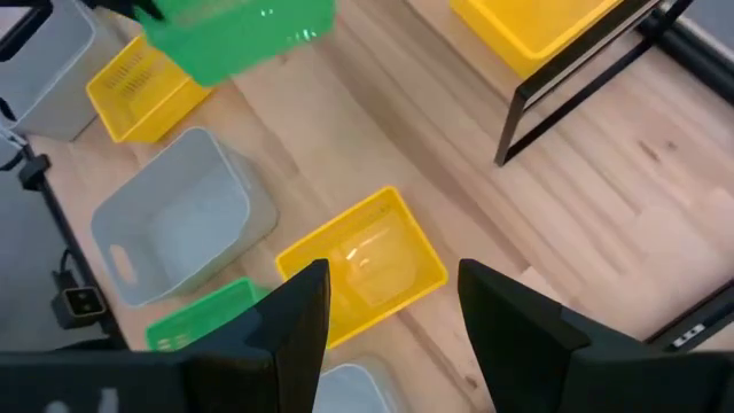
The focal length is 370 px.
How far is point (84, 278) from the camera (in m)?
0.529
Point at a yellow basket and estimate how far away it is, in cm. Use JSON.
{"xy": [143, 93], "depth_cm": 55.4}
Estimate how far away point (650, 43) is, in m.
0.390
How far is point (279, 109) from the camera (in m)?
0.496
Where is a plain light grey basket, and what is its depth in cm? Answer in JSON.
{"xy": [187, 216], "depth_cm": 50.7}
